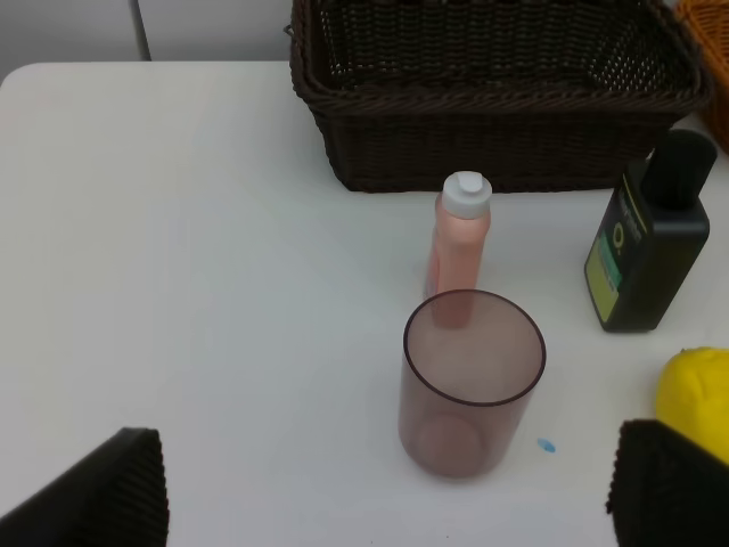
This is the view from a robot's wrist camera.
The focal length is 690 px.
spatial distance the cup at pixel (x=471, y=382) to point (x=527, y=152) - 22.8 centimetres
less depth (the pink bottle at pixel (x=460, y=245) vs point (x=340, y=179)) - The pink bottle at pixel (x=460, y=245)
nearest pick (the dark green bottle at pixel (x=646, y=245), point (x=13, y=166)) - The dark green bottle at pixel (x=646, y=245)
